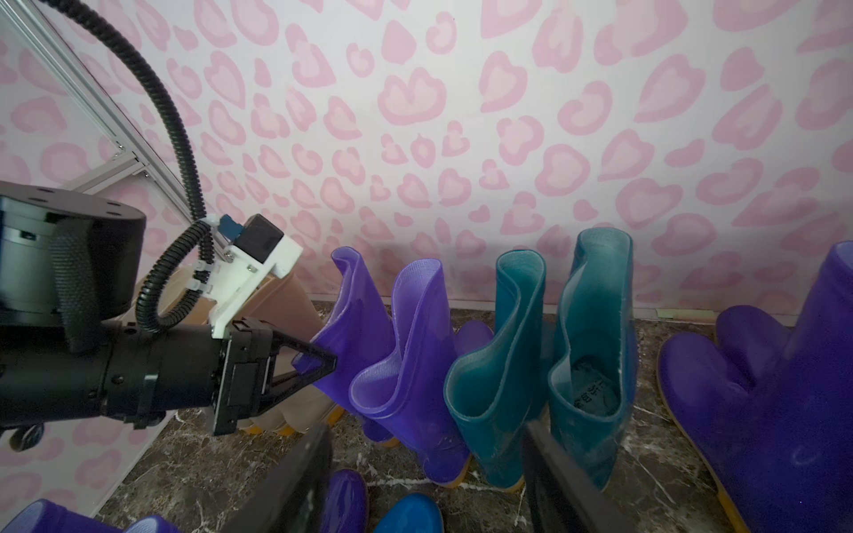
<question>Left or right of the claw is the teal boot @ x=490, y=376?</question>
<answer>Right.</answer>
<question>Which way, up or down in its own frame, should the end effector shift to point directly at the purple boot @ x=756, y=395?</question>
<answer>Down.</answer>
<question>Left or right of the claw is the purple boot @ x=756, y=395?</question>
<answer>Right.</answer>
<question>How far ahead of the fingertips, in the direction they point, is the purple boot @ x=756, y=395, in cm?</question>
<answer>13.6 centimetres.</answer>
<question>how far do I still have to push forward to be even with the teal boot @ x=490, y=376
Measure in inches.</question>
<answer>4.4 inches.</answer>
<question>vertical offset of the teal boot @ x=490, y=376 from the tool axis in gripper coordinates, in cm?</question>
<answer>Down by 8.7 centimetres.</answer>
